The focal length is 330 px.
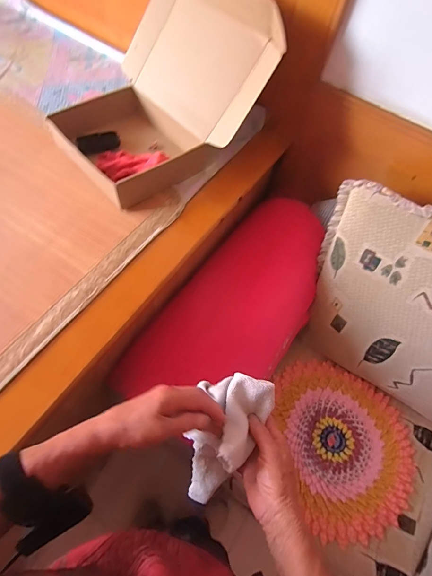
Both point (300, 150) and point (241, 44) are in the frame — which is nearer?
point (241, 44)

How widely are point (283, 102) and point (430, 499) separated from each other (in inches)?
42.28

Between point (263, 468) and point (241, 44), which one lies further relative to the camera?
point (241, 44)

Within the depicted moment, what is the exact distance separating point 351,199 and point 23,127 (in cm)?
88.9

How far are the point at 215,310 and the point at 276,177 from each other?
18.31 inches

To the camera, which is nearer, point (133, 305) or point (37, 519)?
point (37, 519)

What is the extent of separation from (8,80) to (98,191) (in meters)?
0.548

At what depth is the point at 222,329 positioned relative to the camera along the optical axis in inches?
34.14

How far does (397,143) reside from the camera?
796 millimetres

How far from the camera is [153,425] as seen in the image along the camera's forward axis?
1.144ft

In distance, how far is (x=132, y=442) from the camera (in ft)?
1.132

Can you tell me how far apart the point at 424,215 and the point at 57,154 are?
889mm

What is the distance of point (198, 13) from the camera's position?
0.814m

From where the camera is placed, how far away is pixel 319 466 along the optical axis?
853mm

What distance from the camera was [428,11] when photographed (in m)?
0.612

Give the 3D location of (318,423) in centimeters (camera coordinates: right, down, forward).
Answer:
(28.0, 36.8, 91.0)

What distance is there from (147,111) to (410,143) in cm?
66.5

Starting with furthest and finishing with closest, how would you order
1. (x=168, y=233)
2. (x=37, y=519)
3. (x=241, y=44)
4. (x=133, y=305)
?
(x=241, y=44) → (x=168, y=233) → (x=133, y=305) → (x=37, y=519)

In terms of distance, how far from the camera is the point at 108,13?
3.227 feet

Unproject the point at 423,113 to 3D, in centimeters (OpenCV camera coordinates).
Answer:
(45.0, -37.7, 72.2)

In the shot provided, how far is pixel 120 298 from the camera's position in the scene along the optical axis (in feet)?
2.176

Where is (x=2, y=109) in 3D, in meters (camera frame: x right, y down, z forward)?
(-0.600, -0.500, 0.935)

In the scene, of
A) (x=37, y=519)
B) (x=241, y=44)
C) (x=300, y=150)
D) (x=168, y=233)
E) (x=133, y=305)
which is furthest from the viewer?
(x=300, y=150)
